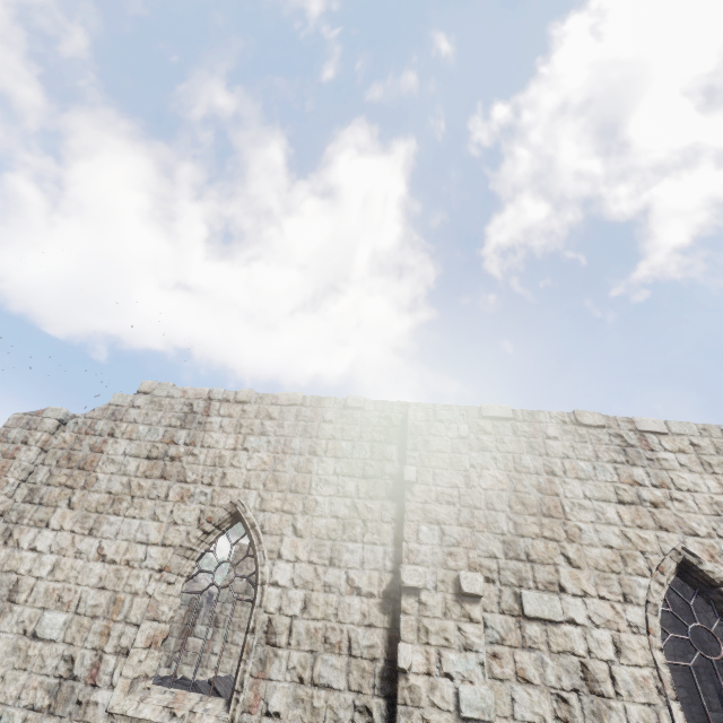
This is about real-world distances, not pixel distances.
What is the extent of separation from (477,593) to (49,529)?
27.6 ft

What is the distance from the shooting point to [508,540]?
6645 millimetres

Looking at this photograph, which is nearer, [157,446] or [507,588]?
[507,588]

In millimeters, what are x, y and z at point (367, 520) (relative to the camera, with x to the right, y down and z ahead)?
(121, 3097, 7055)

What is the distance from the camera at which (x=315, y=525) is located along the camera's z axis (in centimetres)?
707

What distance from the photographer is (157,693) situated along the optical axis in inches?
233

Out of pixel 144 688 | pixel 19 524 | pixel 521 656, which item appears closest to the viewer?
pixel 521 656

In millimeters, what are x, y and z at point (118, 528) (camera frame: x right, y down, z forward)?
(-4961, 3396, 7367)

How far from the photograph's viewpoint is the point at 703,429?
25.5 ft

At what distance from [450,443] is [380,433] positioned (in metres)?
1.57

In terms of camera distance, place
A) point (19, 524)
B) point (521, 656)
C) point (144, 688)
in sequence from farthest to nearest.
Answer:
point (19, 524) > point (144, 688) > point (521, 656)

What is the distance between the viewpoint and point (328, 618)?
20.1 feet

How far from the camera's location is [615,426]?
314 inches

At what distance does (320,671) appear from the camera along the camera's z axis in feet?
18.7

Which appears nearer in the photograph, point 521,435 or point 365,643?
point 365,643

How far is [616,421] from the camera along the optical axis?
8.04m

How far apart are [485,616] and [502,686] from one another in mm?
861

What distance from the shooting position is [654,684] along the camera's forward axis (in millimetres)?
5324

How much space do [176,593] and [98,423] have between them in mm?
4654

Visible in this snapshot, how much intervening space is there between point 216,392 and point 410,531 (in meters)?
5.82

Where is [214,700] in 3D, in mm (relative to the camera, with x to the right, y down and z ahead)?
(-2375, 5469, 5824)

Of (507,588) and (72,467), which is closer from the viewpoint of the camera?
(507,588)

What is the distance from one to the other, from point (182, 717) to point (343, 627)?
2.69 meters
